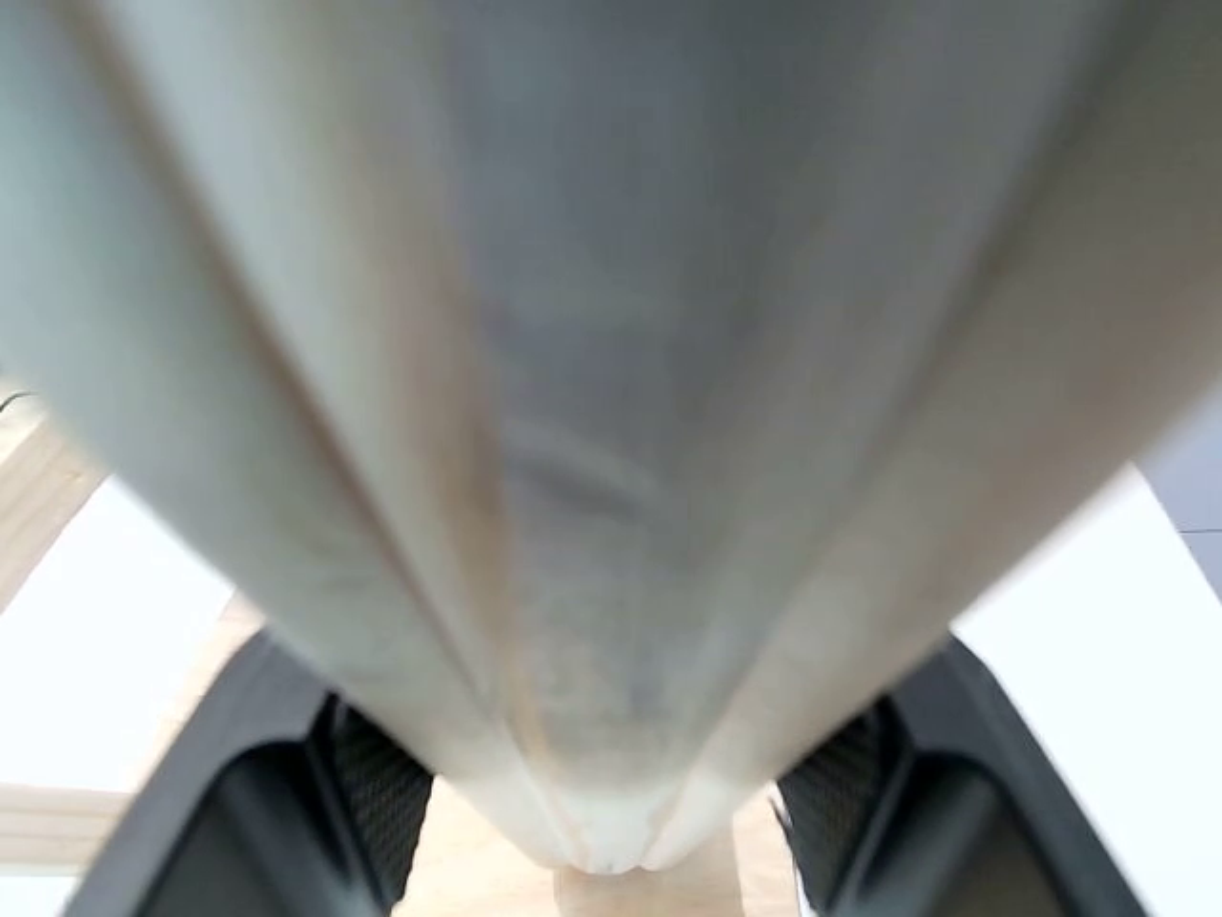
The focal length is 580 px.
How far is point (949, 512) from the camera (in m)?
0.04
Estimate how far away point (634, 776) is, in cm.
6.7
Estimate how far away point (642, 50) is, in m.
0.03
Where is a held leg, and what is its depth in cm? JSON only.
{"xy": [613, 384], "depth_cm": 3.9}
